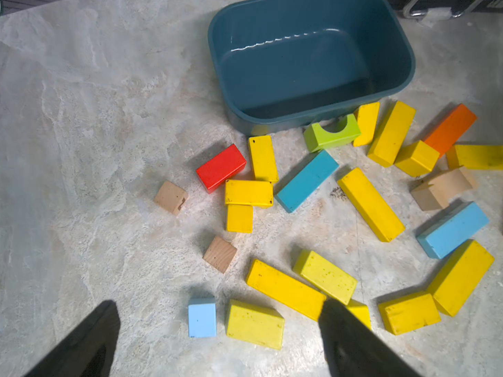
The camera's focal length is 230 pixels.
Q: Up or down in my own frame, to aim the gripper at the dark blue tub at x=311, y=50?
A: up
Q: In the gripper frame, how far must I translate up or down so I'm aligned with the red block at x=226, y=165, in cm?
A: down 3.0 cm
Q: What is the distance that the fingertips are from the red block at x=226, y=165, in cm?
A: 19.8 cm
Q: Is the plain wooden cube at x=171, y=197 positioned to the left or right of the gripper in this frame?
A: left
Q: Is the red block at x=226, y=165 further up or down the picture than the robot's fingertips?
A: up
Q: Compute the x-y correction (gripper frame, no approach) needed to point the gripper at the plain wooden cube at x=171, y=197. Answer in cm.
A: left 5.6 cm and down 5.7 cm
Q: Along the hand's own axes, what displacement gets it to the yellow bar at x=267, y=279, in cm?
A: right 5.6 cm, down 13.5 cm and forward 12.6 cm
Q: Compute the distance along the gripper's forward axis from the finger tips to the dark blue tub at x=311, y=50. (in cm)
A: 33.1 cm
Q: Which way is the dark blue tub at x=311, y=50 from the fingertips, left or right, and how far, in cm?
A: right 14.0 cm
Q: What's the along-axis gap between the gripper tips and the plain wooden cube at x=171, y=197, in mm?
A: 169 mm
